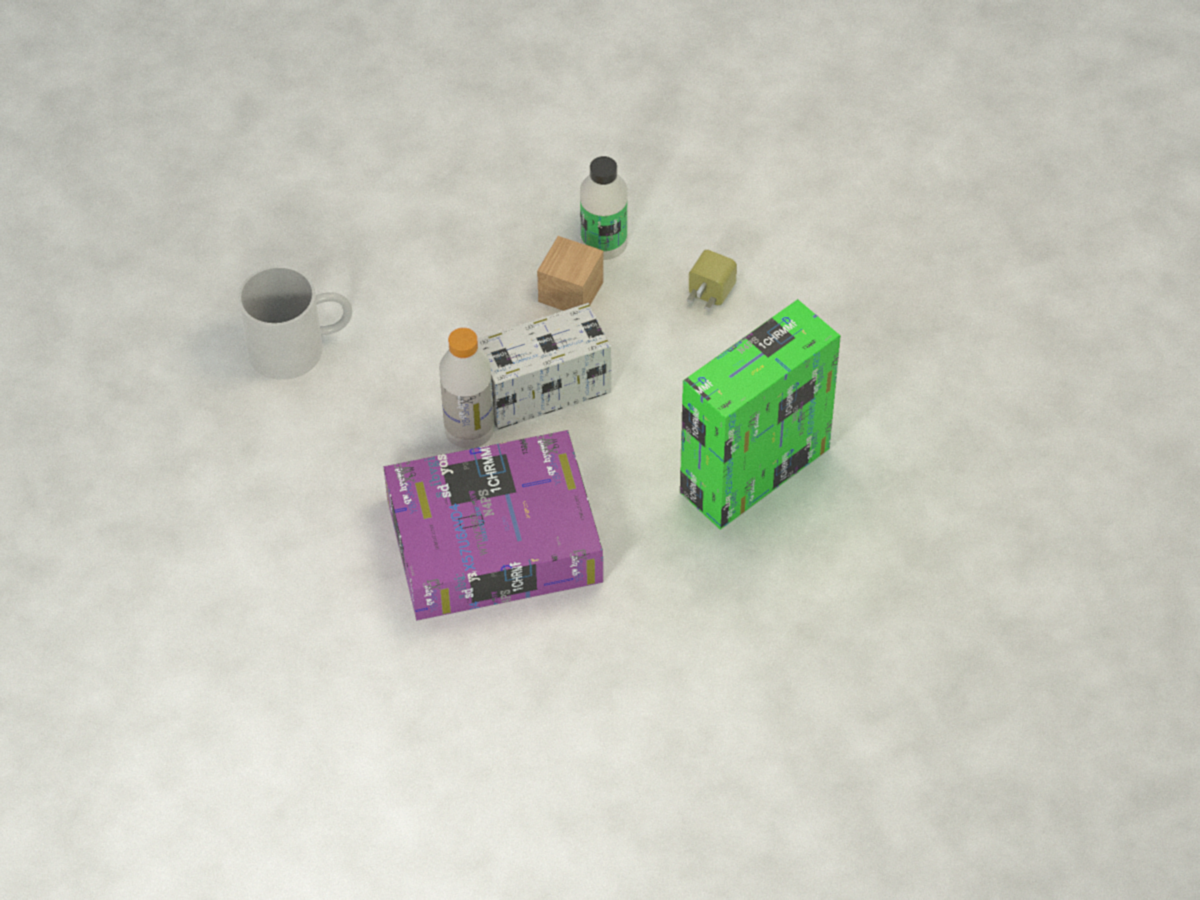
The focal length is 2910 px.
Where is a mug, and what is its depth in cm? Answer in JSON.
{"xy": [285, 321], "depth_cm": 316.2}
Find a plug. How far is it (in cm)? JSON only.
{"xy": [712, 278], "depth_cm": 314.2}
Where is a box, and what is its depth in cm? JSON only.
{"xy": [493, 525], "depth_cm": 293.6}
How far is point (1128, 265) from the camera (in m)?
3.205
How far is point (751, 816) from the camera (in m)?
2.807
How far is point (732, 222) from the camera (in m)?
3.245
